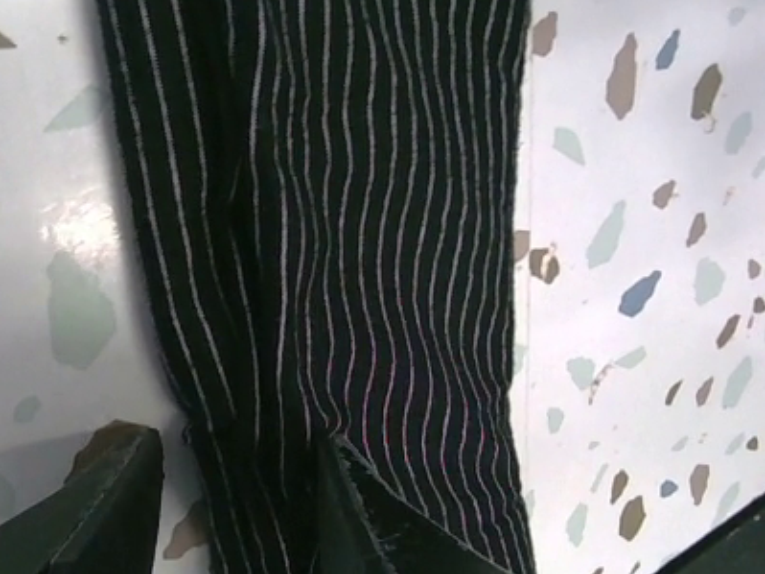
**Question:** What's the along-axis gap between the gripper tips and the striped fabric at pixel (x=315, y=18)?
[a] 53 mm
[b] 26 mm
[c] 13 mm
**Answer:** [a]

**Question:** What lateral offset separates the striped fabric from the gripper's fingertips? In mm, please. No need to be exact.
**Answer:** Right by 15 mm

